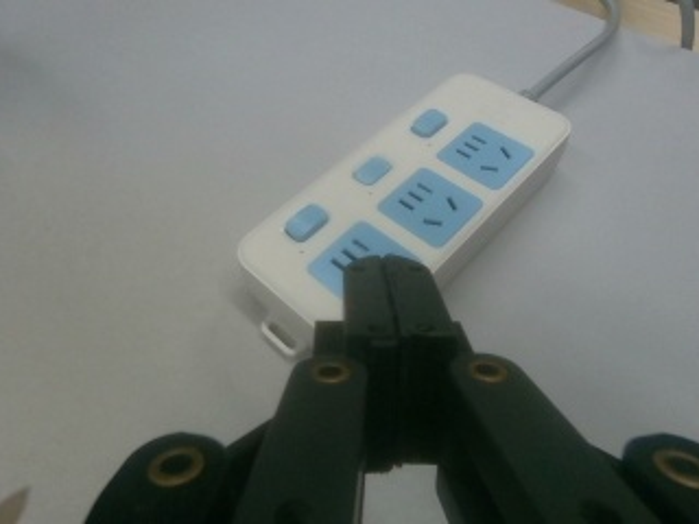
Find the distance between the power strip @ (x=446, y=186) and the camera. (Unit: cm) about 21.3 cm
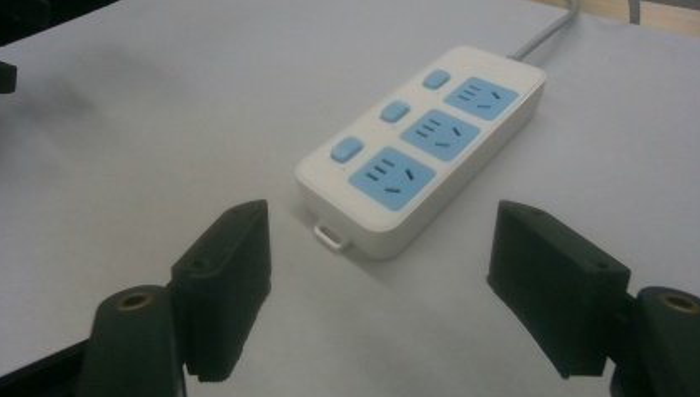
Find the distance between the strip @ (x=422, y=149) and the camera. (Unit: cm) about 20.1 cm
